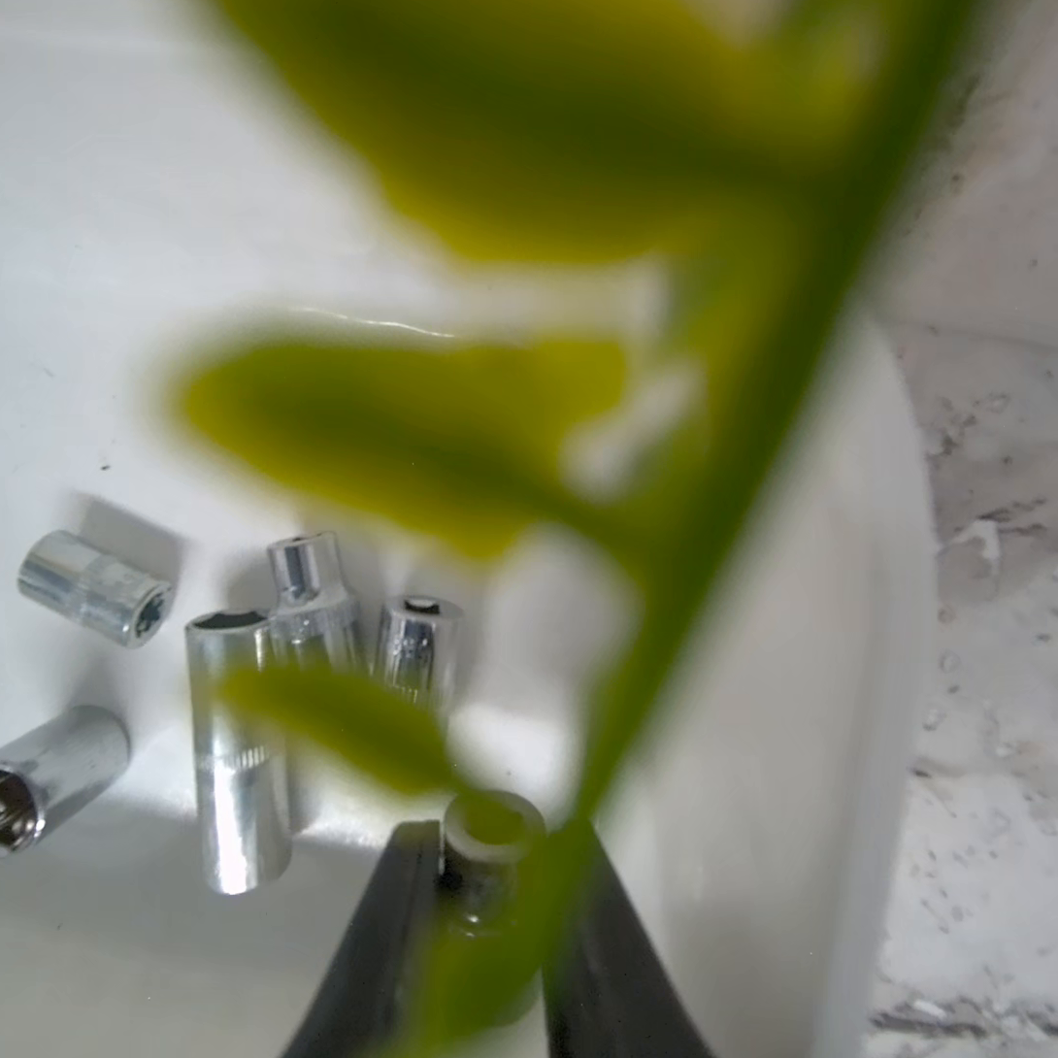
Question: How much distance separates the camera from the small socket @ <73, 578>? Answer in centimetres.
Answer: 12.5 centimetres

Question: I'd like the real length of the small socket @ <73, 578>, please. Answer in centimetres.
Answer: 2.8 centimetres

